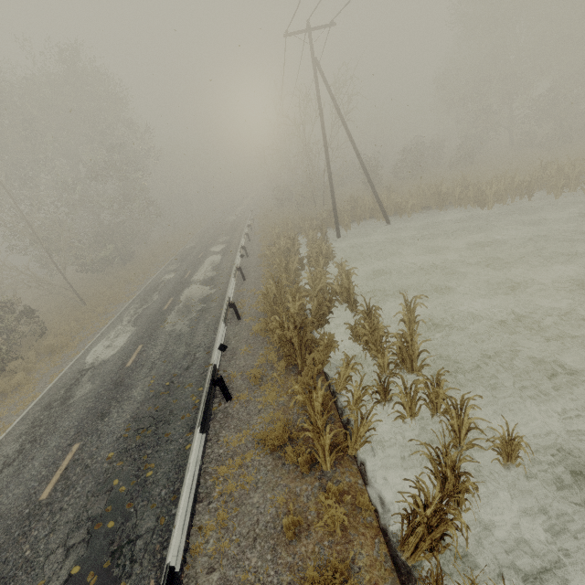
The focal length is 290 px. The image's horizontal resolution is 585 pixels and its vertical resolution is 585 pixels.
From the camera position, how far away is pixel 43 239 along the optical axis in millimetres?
23594

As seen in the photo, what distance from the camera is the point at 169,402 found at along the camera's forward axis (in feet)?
29.4

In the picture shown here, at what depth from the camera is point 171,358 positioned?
11.2 m

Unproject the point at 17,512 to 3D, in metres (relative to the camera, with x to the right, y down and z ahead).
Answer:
(-6.36, 5.09, 6.77)

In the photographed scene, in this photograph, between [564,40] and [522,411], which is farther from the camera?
[564,40]

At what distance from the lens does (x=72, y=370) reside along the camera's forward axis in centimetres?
1269

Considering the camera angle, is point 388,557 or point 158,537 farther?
point 158,537

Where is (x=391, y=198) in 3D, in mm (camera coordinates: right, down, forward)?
(7587, -7167, 22375)

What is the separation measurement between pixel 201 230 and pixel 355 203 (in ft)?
78.8

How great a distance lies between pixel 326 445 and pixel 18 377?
578 inches

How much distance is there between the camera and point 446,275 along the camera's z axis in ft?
42.7

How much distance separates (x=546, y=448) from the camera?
5.88 m

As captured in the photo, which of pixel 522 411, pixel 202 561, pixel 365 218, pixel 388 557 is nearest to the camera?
pixel 388 557

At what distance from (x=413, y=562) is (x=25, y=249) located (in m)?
31.0

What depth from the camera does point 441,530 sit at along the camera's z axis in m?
4.21

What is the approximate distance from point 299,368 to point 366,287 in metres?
6.52

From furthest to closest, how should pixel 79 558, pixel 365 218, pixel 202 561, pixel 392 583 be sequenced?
1. pixel 365 218
2. pixel 79 558
3. pixel 202 561
4. pixel 392 583

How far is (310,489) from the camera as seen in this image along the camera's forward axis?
5785mm

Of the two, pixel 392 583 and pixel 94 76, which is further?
pixel 94 76

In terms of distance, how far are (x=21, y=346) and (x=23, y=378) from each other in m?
5.56
